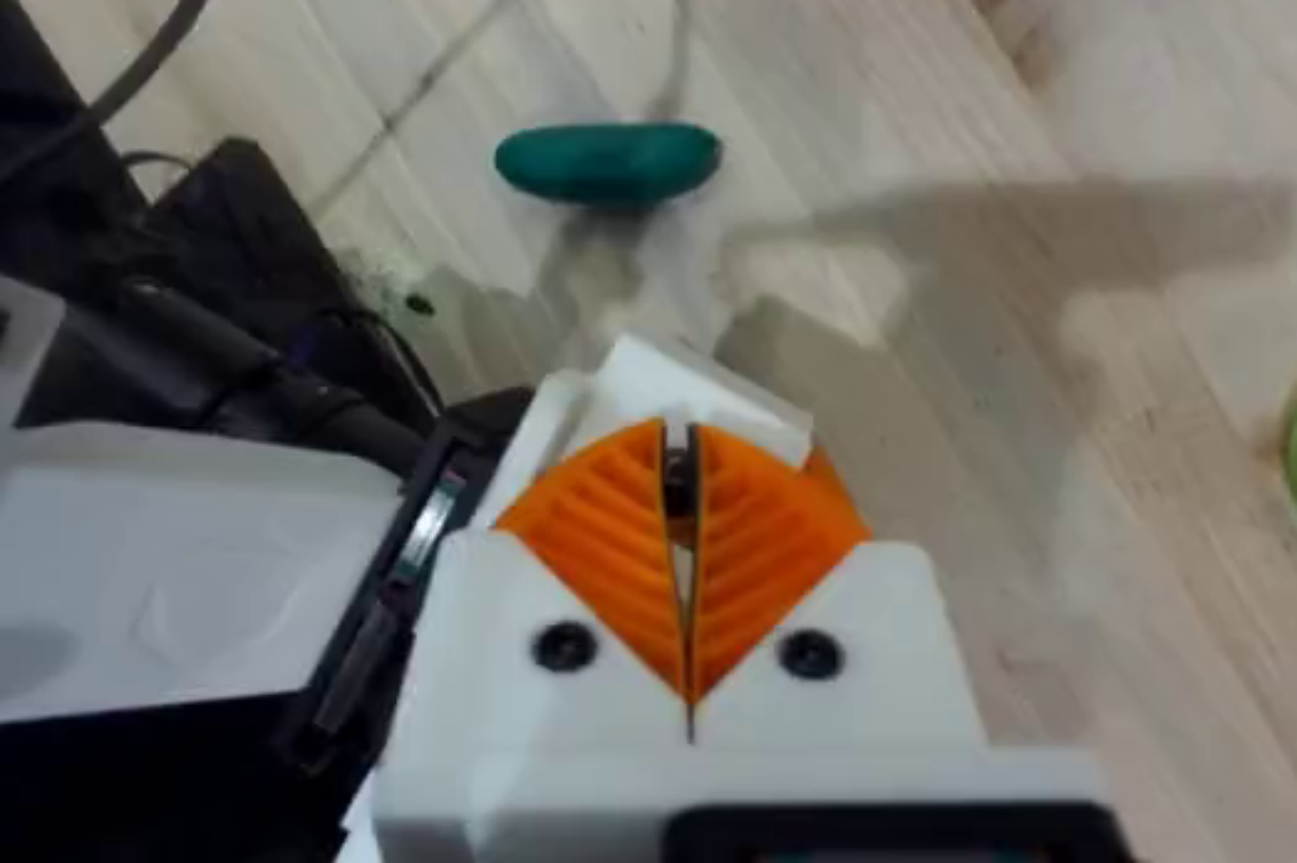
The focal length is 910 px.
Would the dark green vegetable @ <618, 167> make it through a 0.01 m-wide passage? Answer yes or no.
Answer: no
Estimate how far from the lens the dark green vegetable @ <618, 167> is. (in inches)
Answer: 13.6
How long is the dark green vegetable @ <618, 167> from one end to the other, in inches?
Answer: 3.5
